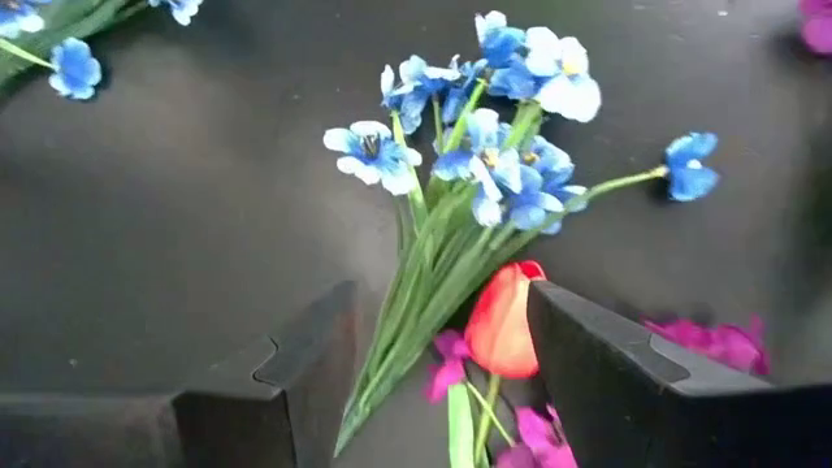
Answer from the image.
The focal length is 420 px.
Estimate the vertical offset, in the gripper's own frame, from the end-effector axis to the red bud. Measure in cm. Number only. Positive means up.
=> -3.8
Is the red bud leftward or rightward of the gripper?
=> right
How far past the fingertips, in the pointing direction, is the red bud, in cm? Number only.
=> 5.2
